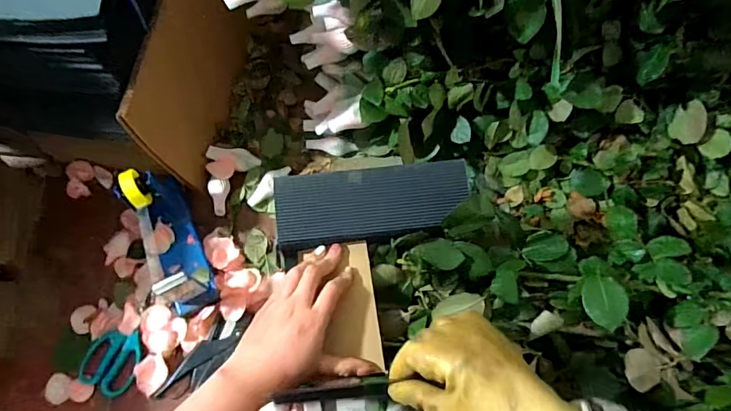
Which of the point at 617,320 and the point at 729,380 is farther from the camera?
the point at 729,380

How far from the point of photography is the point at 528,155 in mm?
665

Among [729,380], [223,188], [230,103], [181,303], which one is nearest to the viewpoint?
[729,380]

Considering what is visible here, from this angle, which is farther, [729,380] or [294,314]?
[729,380]

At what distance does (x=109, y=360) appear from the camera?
2.039 ft

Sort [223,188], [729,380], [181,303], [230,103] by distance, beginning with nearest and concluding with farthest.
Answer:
[729,380]
[181,303]
[223,188]
[230,103]

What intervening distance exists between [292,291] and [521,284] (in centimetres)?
26.9

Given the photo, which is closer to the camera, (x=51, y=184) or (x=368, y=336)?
(x=368, y=336)

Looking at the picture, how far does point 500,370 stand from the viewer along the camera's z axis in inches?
13.54

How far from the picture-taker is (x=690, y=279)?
519 mm

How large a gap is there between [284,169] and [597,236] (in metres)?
0.488

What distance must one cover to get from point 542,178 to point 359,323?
0.382 meters

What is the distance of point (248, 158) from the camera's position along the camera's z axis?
2.369 feet

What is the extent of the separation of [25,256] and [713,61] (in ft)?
3.386

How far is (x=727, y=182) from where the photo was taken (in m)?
0.657

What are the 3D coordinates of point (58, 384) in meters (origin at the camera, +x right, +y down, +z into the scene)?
(-0.411, 0.239, 0.607)

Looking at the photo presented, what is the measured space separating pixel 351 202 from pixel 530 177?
310 millimetres

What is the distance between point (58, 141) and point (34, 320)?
275 mm

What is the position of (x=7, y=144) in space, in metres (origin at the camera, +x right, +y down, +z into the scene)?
(-0.513, -0.087, 0.650)

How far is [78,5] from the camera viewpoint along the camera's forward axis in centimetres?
41.7

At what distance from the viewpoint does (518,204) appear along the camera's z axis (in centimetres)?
68.9

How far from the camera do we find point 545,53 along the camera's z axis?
24.30 inches

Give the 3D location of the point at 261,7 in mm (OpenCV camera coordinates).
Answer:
(-164, -311, 712)
